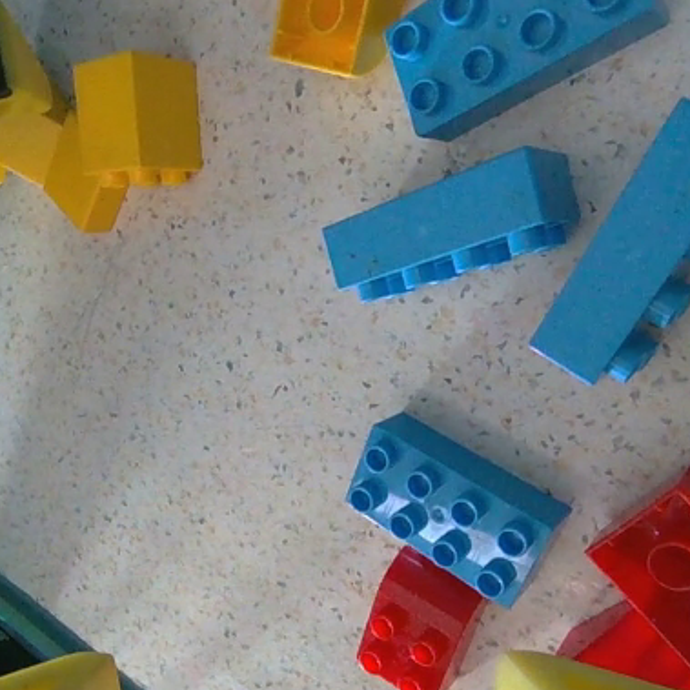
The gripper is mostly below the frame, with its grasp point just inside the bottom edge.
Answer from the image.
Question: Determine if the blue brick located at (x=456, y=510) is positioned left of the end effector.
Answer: no

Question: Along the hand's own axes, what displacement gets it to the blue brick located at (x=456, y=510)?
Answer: right 0.047 m; down 0.046 m; forward 0.112 m

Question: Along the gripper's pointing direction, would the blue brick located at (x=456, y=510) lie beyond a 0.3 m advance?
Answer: no

